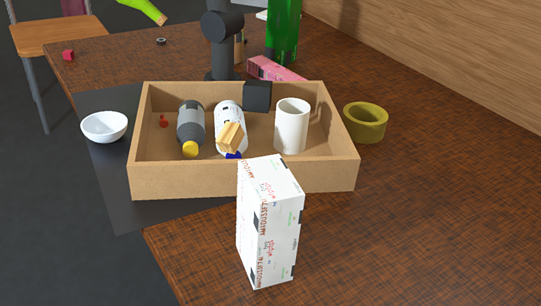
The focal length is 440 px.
1. How far into the scene is the bowl at x=104, y=126, counting from the camera?
Roughly 36 inches.
2. I need to know which is nearer the camera, the spot at pixel x=446, y=48 or the cube at x=256, y=95.
The cube at x=256, y=95.
3. Quick one: depth of the mug at x=291, y=125?
The depth is 34 inches.
4. From the camera, how far is the spot at pixel x=221, y=165?
About 29 inches from the camera.
